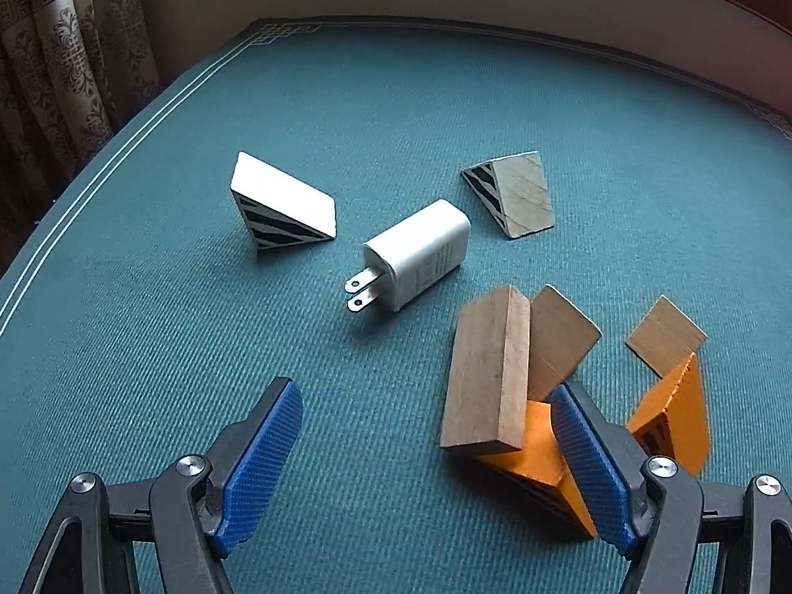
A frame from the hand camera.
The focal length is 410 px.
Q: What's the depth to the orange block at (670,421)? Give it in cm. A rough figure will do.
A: About 11cm.
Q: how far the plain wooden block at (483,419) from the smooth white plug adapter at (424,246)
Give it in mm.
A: ~71mm
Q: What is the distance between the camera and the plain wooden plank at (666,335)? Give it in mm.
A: 156mm.
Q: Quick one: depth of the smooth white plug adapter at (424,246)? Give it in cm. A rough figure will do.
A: I'd say 16cm.
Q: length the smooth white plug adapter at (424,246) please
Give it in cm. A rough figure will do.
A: I'd guess 6cm.
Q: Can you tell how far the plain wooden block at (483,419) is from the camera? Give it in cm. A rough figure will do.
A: Estimated at 12cm.
